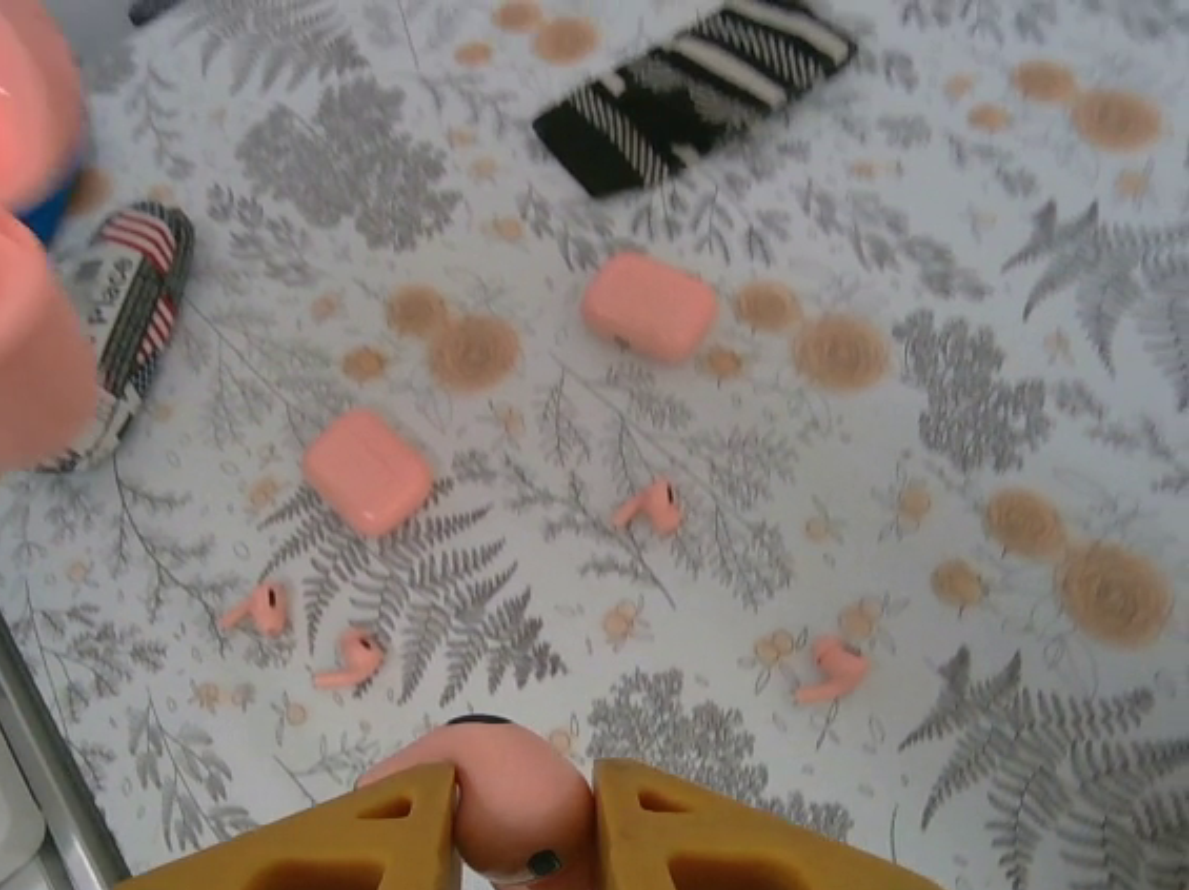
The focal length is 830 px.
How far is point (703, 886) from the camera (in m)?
0.073
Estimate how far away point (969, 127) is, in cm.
42.1
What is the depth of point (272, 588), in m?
0.362
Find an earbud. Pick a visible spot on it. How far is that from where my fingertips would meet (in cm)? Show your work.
Where the fingertips would meet: at (525, 805), depth: about 9.4 cm
Earbud: at (518, 840), depth: about 8.2 cm
Forward = object depth - fingertip depth = 8.2 - 9.4 = -1.2 cm
Right of the fingertips: about -0.1 cm
Down from the fingertips: about -0.1 cm
Straight-line distance = sqrt(forward^2 + right^2 + down^2) = sqrt((-1.2)^2 + (-0.1)^2 + (-0.1)^2) = 1.2 cm
